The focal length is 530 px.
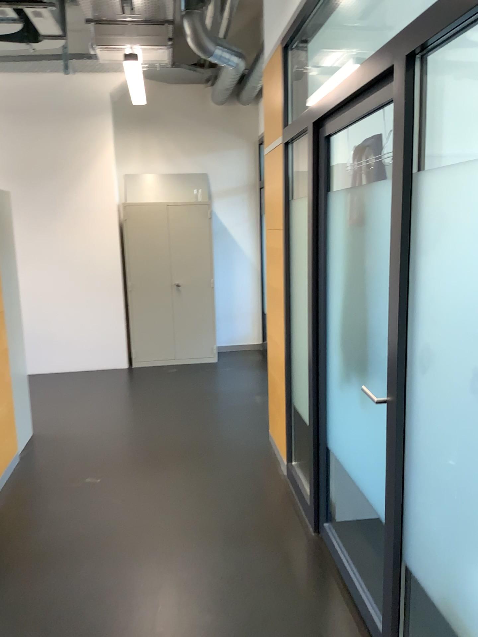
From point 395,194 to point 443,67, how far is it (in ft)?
8.43

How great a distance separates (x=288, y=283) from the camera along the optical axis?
319 centimetres

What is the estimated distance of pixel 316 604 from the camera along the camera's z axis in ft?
7.36

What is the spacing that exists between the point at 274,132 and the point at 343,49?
0.85 meters

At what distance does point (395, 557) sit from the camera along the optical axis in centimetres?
178

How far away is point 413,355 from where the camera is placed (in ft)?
5.17

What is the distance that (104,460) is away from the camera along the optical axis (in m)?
3.70

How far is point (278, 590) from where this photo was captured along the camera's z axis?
2338 mm

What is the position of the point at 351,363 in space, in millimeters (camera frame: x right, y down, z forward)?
(475, 218, 2232)

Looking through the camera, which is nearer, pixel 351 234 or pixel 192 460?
pixel 351 234

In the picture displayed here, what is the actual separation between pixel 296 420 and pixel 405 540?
4.74 ft

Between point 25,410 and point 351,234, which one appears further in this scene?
point 25,410

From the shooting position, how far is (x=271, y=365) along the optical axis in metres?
3.64

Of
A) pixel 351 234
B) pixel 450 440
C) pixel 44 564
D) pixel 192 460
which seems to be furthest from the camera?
pixel 192 460

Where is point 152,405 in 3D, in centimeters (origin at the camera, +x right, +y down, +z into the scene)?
(-79, 86, 486)

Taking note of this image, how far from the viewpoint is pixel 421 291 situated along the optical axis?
153 cm

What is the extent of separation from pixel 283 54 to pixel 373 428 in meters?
2.14

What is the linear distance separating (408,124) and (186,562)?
215 centimetres

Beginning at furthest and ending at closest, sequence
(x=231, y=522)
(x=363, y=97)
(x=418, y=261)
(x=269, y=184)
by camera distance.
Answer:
1. (x=269, y=184)
2. (x=231, y=522)
3. (x=363, y=97)
4. (x=418, y=261)

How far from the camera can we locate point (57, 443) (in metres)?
3.99

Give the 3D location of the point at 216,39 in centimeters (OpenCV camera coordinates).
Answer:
(-18, -230, 449)

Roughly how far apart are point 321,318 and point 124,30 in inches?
131
